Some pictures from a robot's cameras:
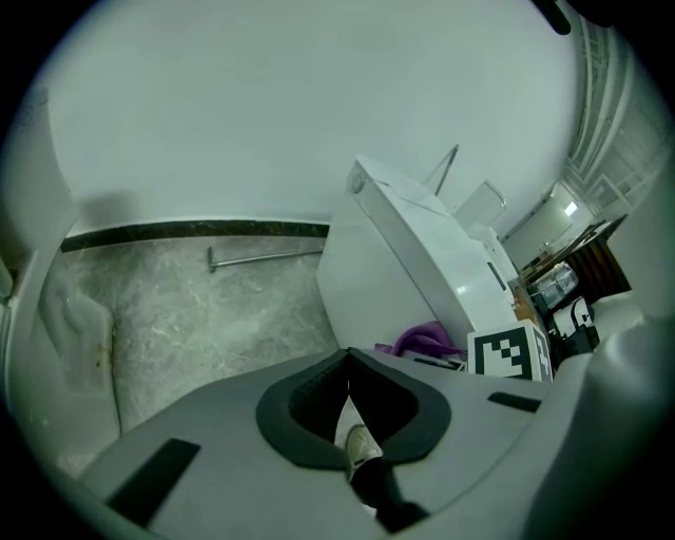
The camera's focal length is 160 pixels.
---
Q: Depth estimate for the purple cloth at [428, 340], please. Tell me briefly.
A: That's 8.2 inches.
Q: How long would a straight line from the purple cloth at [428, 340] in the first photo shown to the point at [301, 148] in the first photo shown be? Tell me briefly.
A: Estimated: 27.3 inches.
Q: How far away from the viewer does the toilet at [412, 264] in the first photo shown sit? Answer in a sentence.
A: The camera is 10.7 inches from the toilet at [412, 264] in the first photo shown.
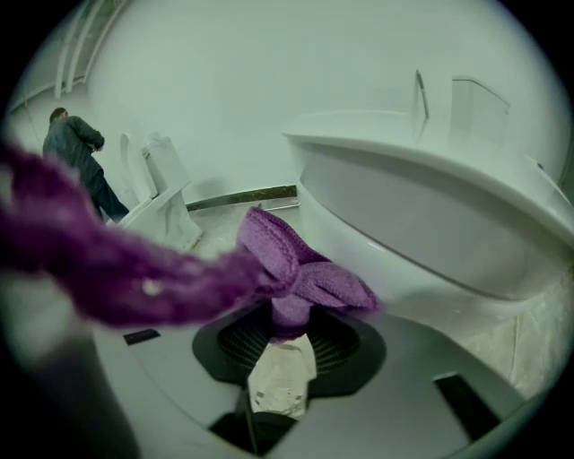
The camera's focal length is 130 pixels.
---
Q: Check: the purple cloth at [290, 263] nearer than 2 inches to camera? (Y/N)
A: N
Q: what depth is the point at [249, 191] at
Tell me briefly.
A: I'd estimate 42.6 inches.
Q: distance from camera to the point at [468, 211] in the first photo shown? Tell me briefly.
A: 27.9 inches or so.
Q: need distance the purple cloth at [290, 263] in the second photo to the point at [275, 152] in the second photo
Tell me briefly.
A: About 36.5 inches, straight-line.
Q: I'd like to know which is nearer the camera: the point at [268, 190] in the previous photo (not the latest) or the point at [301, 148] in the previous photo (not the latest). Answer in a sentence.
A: The point at [301, 148] in the previous photo (not the latest) sits closer.
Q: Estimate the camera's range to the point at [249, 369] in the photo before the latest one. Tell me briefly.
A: About 16.5 inches.
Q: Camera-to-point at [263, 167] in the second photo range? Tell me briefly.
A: Close to 36.5 inches.
